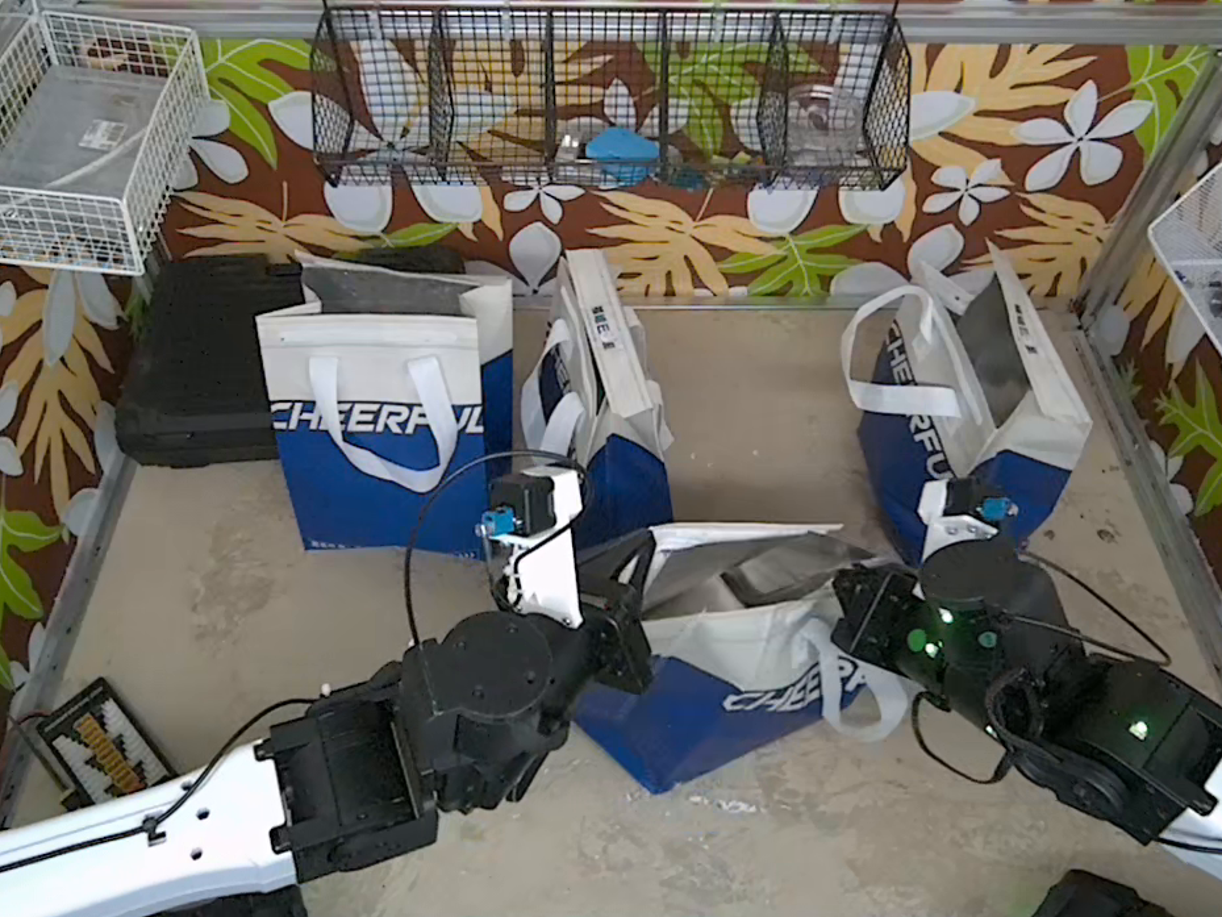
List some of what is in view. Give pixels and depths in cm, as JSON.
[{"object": "white wire basket", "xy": [62, 161], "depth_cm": 85.8}]
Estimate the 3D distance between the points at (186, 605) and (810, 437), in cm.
69.7
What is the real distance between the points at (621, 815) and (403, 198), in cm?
72.2
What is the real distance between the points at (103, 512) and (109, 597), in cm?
14.2
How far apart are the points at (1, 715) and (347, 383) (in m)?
0.469
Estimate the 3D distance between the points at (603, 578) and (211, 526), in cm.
60.5
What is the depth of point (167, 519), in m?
1.045
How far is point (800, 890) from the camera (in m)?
0.810
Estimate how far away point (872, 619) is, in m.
0.651
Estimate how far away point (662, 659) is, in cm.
72.6
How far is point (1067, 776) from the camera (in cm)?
51.6
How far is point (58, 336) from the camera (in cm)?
101.5
